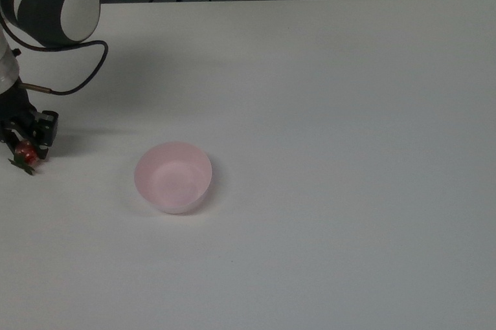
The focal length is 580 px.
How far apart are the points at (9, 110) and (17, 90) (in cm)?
3.0
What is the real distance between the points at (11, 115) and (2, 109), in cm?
1.9
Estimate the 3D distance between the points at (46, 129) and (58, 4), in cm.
24.2
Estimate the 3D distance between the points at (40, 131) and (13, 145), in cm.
6.0
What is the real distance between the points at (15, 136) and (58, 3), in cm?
32.8
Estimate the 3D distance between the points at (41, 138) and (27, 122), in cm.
4.4
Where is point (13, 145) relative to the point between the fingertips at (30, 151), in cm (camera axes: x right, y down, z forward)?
-1.8, -0.6, -1.8
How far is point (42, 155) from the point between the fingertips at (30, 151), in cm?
2.8
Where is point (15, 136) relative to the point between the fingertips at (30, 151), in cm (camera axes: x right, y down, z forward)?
-1.6, -2.1, -1.9
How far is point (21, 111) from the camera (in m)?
0.817
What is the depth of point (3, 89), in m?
0.759
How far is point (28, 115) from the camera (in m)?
0.832
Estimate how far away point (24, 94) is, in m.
0.815
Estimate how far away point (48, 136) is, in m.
0.870
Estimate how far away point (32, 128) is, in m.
0.874
